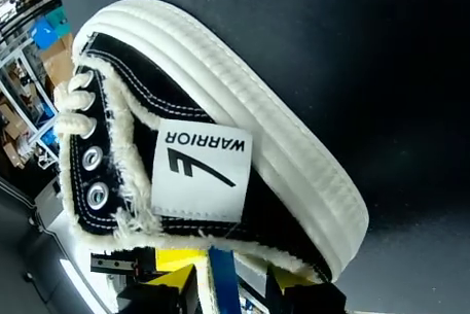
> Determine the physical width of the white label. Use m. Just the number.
0.034
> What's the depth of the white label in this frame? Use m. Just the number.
0.074
